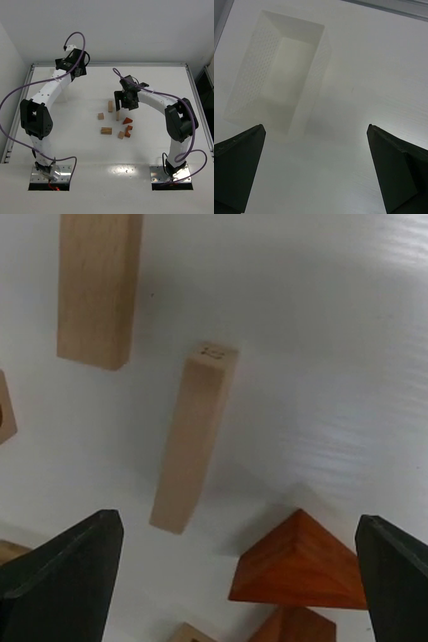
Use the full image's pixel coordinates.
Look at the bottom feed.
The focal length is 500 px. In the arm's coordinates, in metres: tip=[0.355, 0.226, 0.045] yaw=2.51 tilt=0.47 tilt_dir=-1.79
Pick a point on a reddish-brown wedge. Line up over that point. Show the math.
Reddish-brown wedge: pixel (301, 562)
Where the gripper would land: (265, 441)
Offset right in the image ≈ 0.018 m
Offset up in the image ≈ -0.039 m
Image right, in the arm's axes = (cos(yaw), sin(yaw)) = (cos(2.51), sin(2.51)) = (-0.807, 0.590)
Image up, in the arm's axes = (-sin(yaw), cos(yaw)) = (-0.590, -0.807)
Move = offset right × image right + offset up × image up = 0.018 × (-0.807, 0.590) + (-0.039) × (-0.590, -0.807) = (0.008, 0.042) m
Target = tip + move = (0.355, 0.226) + (0.008, 0.042) = (0.363, 0.268) m
Length of the move = √(0.008² + 0.042²) = 0.043 m
Lined up before the move (within 0.02 m)? 0.043 ≥ 0.02, so no
